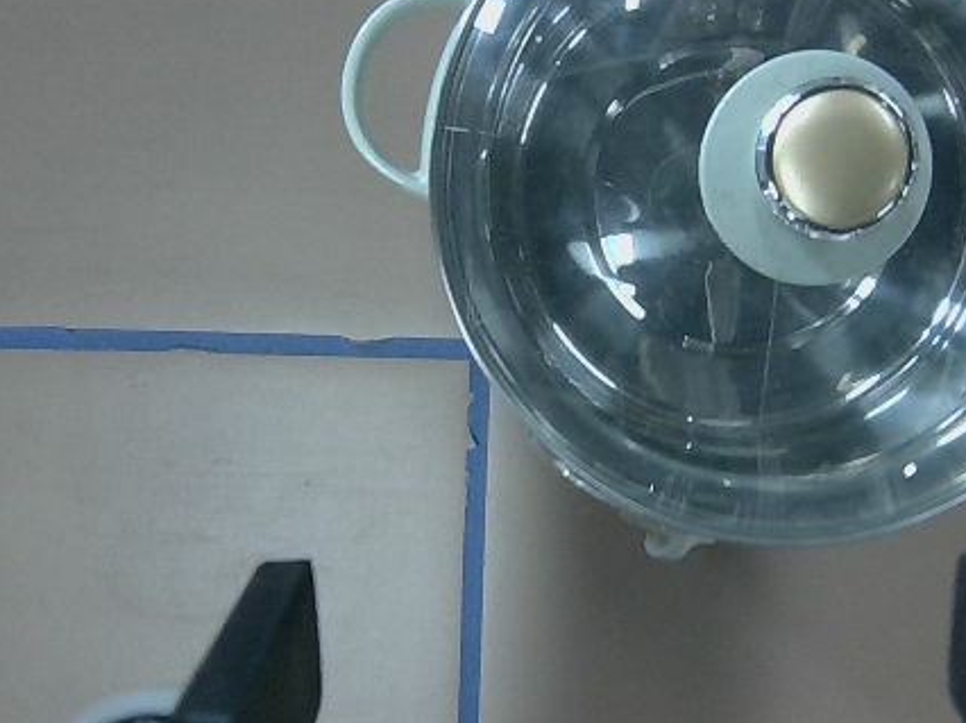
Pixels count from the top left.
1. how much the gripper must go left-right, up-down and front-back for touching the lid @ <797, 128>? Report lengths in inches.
right: 2.0 inches / up: 2.6 inches / forward: 5.7 inches
